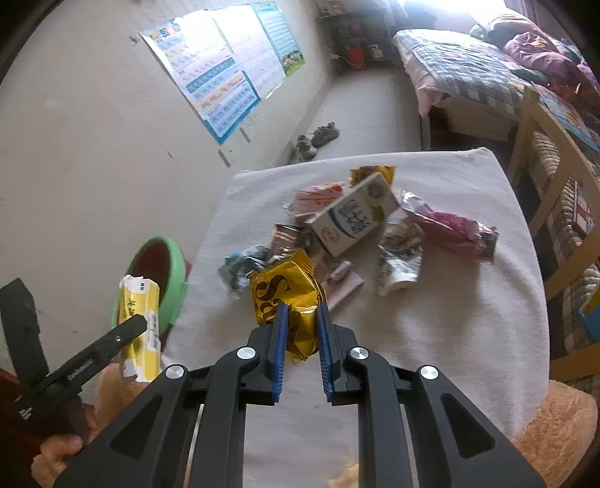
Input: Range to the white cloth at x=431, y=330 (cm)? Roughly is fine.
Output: About 20 centimetres
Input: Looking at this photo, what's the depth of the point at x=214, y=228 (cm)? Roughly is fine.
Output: About 41 centimetres
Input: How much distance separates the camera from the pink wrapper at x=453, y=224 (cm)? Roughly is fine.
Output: About 22 centimetres
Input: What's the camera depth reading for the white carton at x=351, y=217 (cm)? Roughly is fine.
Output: About 26 centimetres
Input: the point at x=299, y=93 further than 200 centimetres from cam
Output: No
